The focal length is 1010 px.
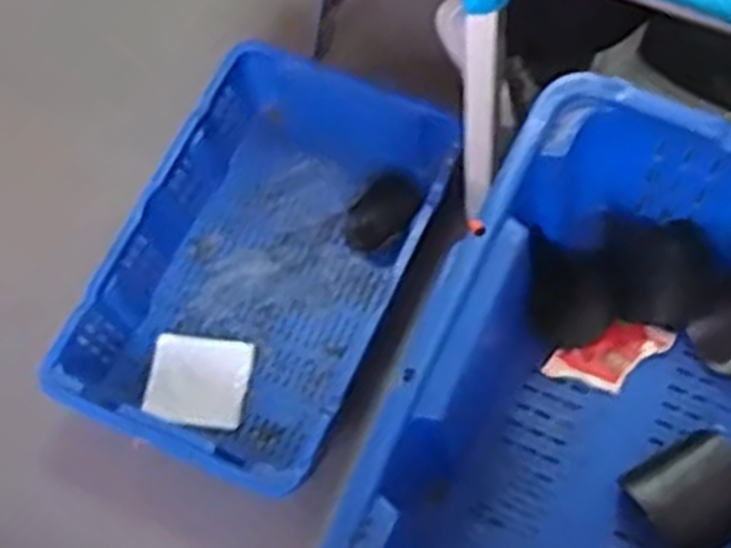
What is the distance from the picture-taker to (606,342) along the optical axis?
86.0cm

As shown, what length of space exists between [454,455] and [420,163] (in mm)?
1019

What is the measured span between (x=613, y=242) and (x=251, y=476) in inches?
33.15

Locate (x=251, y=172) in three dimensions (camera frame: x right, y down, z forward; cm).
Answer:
(-20.4, -18.3, 183.5)

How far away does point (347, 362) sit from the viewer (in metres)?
1.726

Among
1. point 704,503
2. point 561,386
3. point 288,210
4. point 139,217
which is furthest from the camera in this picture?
point 288,210

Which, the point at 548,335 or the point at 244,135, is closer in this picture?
the point at 548,335

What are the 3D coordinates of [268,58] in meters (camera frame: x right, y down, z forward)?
(-0.169, -0.378, 1.786)

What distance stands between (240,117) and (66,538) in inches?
32.76

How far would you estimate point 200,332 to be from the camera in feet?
5.770

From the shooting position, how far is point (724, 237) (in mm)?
827

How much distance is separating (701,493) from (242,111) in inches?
48.51

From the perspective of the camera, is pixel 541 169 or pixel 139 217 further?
pixel 139 217

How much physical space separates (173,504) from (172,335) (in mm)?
373

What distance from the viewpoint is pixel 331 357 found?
1.736 metres

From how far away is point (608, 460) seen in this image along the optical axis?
82.8 cm

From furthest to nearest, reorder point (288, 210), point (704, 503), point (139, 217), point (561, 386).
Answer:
point (288, 210) > point (139, 217) > point (561, 386) > point (704, 503)

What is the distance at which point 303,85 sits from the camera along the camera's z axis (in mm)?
1819

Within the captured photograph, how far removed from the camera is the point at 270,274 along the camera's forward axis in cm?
182.1

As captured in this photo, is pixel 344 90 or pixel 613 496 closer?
pixel 613 496

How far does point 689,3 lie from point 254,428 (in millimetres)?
1018

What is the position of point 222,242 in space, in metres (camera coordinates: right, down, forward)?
(-0.256, -0.057, 1.830)

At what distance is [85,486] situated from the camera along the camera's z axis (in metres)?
1.905
